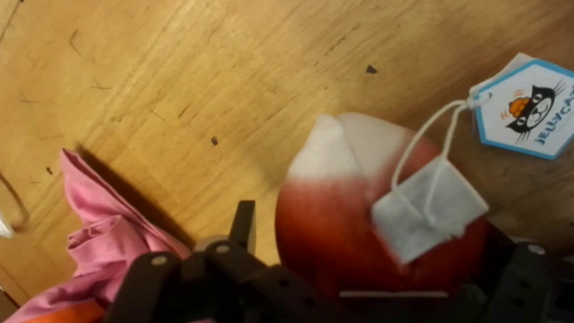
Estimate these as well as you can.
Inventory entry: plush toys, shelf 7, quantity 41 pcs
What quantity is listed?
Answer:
The listed quantity is 41 pcs.
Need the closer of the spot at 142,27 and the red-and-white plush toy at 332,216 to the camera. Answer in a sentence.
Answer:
The red-and-white plush toy at 332,216 is closest.
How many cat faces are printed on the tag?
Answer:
One
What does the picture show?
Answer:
A black gripper is at a red and white soft item with a Jellycat tag on a wooden surface, beside some bunched pink cloth.
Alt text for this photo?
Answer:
A robot gripper reaches over a tagged soft toy on a wooden surface, with pink fabric nearby.
